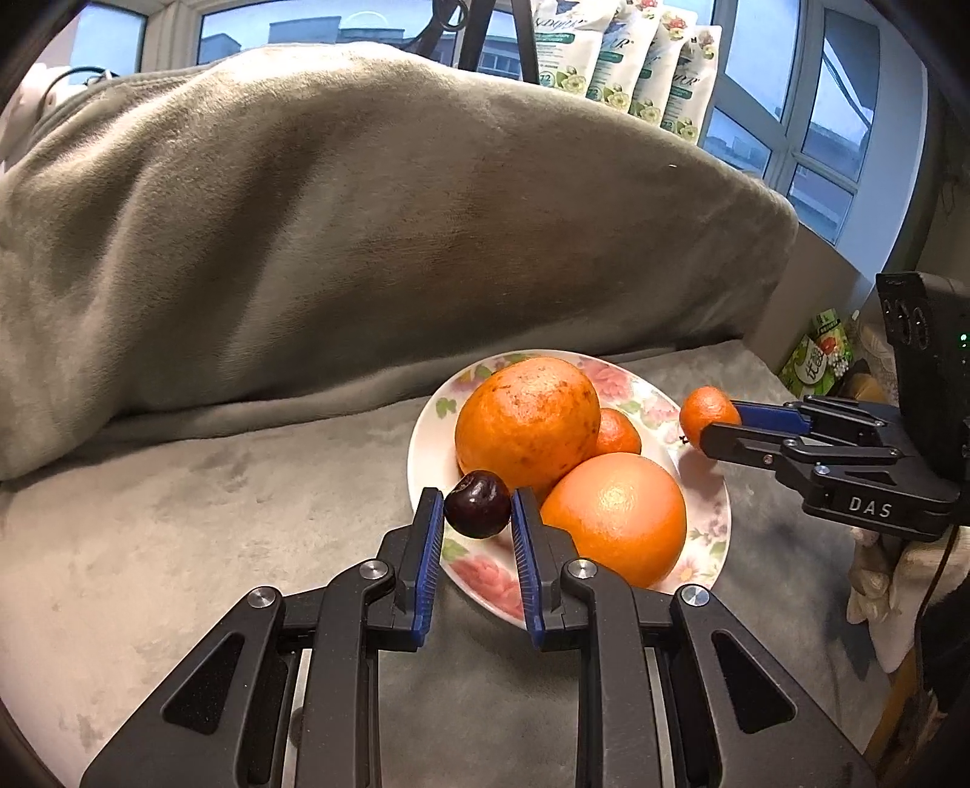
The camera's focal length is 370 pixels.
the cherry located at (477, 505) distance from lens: 12.1cm.
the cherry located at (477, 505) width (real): 2.4cm.
